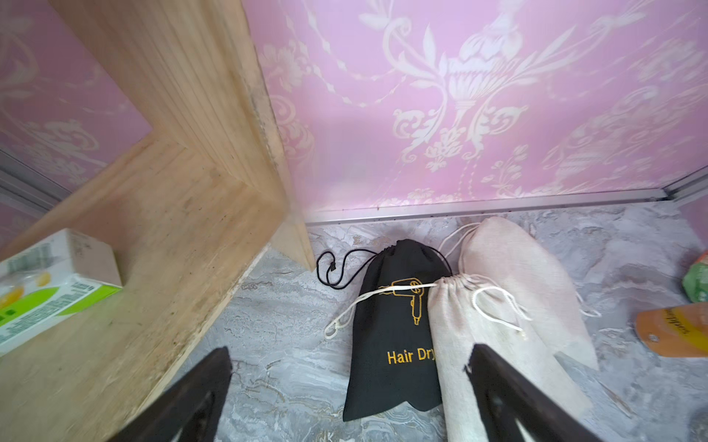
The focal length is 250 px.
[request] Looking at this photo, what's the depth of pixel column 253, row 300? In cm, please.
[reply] roughly 41.8 centimetres
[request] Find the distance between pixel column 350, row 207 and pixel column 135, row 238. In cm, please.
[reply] roughly 34.6 centimetres
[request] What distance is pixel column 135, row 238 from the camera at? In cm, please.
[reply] roughly 23.1 centimetres
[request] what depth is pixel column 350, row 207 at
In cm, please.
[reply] roughly 51.1 centimetres
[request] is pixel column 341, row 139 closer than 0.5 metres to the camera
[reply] yes
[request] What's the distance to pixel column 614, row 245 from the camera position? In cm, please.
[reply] roughly 48.4 centimetres
